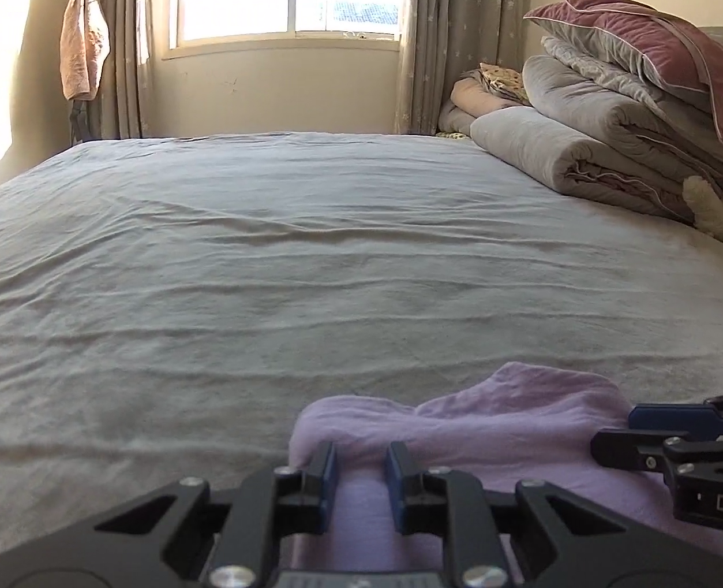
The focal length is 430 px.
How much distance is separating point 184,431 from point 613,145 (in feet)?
2.932

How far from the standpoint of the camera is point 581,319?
0.324 meters

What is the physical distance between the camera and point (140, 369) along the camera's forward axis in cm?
23.4

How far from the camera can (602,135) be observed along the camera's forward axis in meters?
0.738

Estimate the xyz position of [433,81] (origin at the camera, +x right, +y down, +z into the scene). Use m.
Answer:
(0.399, -1.214, 2.221)

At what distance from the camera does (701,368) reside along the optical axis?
26.6cm

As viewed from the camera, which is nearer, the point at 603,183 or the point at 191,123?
the point at 603,183

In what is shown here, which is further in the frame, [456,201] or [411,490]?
[456,201]

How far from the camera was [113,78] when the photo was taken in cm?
192.6

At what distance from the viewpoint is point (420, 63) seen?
2.163 metres

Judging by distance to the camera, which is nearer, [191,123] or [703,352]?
[703,352]

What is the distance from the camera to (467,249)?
0.445m

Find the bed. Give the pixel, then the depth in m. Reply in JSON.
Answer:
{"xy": [304, 265], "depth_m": 0.382}

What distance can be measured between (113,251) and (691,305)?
63.5 cm

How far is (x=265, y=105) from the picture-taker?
231.0cm

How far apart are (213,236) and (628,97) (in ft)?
2.848

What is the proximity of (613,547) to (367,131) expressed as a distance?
2588 millimetres

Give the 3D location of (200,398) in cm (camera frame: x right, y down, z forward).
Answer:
(-8.7, 5.4, 21.6)
